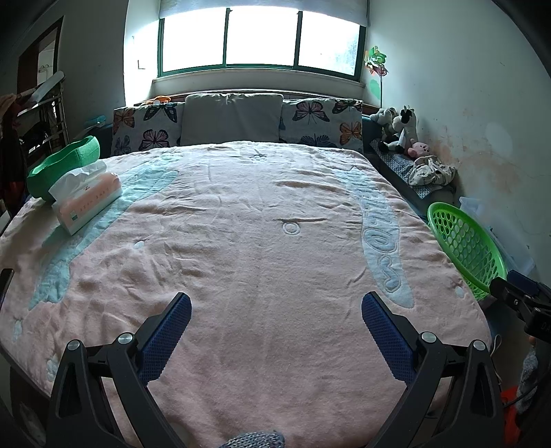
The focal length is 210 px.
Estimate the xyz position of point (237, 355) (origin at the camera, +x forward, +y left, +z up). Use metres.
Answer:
(0.169, 0.034, -0.110)

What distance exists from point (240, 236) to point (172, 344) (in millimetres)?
217

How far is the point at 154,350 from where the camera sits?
2.41 inches

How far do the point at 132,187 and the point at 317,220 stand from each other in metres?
0.400

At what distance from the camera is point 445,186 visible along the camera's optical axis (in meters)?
0.846

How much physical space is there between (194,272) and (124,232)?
16.3 centimetres

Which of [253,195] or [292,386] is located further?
[253,195]

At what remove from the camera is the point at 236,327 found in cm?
19.1

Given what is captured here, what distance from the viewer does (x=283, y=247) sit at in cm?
27.9

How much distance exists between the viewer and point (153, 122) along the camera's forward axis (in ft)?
3.166

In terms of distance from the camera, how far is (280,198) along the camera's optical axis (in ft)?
1.213

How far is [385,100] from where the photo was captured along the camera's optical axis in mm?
1302

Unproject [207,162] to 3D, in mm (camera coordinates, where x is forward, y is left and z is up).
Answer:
(475, 162, 173)

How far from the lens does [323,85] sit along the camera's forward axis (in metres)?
1.611

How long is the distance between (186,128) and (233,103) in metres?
0.307

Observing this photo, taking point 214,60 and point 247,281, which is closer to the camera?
point 247,281

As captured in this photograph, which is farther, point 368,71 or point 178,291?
point 368,71

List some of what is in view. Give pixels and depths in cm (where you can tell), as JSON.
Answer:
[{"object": "tissue box", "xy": [86, 200]}, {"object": "blanket", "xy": [258, 241], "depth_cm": 28.5}, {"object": "green bowl", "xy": [62, 165]}]
